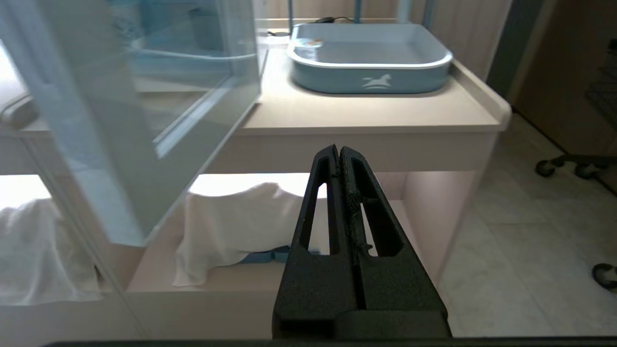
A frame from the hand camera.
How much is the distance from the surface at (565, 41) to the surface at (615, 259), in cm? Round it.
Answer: ~131 cm
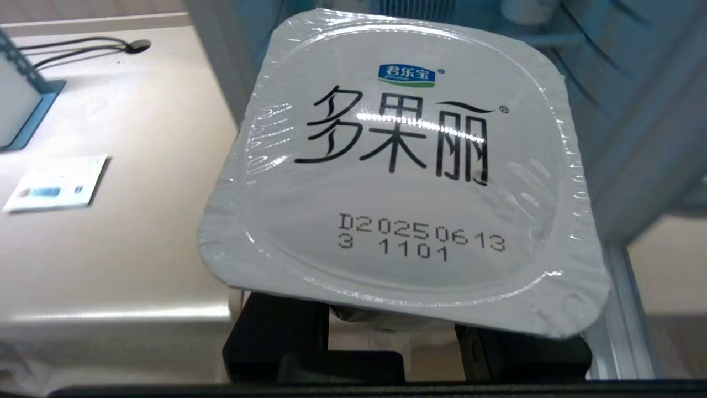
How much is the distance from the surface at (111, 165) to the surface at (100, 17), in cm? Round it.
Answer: ~49 cm
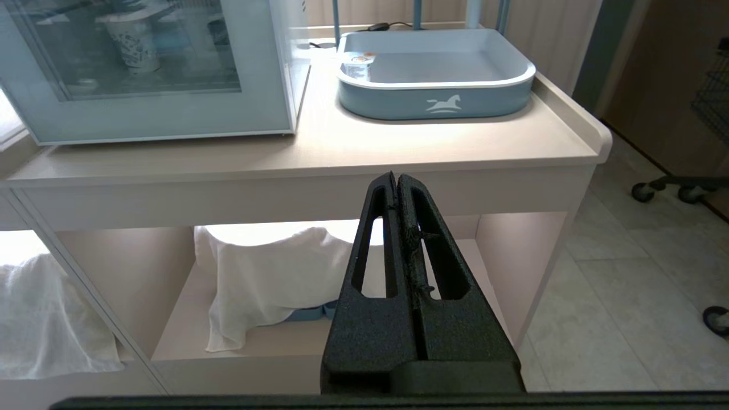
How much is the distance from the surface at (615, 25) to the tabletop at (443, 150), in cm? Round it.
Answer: ~220 cm
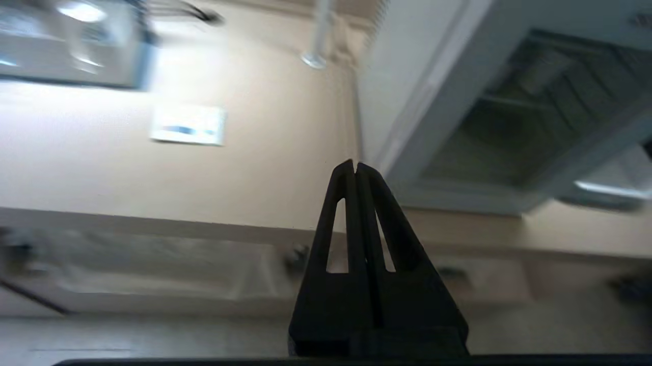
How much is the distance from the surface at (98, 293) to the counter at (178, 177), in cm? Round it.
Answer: ~58 cm
